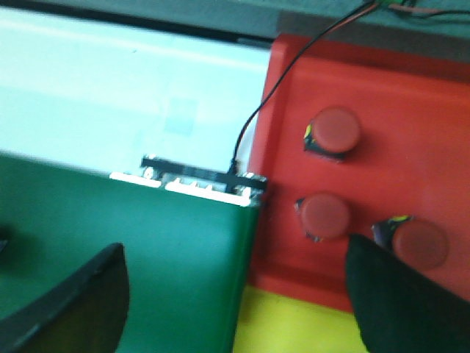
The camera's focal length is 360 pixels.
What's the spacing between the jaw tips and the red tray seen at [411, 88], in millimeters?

roughly 309 millimeters

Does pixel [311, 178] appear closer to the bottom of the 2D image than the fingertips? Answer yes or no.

no

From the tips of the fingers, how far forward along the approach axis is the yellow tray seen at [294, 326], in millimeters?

roughly 165 millimeters

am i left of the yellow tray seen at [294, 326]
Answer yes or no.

yes

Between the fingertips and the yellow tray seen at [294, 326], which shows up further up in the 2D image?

the fingertips

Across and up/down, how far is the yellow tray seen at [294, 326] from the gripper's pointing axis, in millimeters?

right: 52 millimeters and down: 183 millimeters

